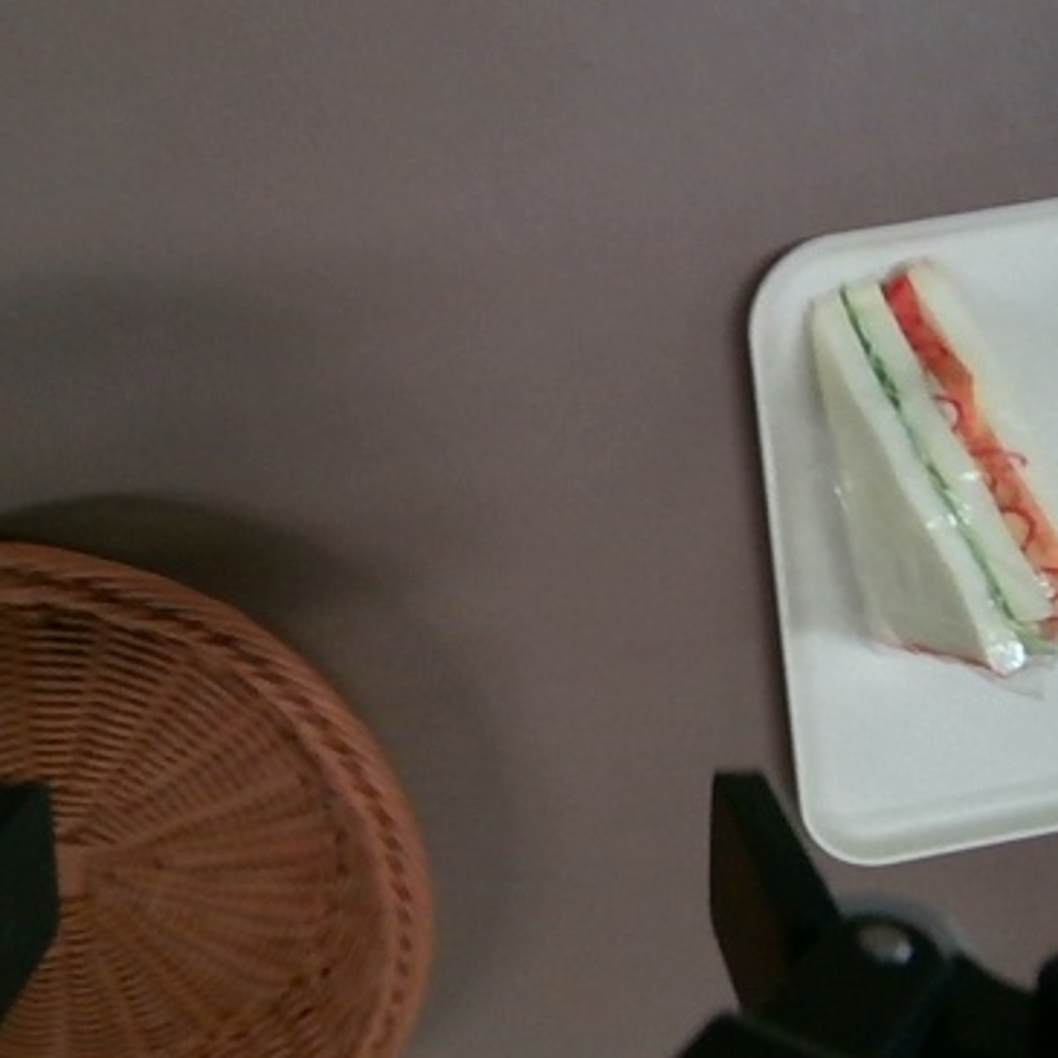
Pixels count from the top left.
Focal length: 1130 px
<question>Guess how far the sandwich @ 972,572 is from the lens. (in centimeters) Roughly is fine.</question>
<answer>36 cm from the camera.</answer>
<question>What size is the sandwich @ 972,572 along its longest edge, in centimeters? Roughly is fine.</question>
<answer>Estimated 15 cm.</answer>
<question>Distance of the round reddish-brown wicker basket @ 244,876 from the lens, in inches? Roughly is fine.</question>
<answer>Maybe 18 in.</answer>
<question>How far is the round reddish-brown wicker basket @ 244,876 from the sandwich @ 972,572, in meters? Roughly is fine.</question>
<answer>Looks like 0.30 m.</answer>
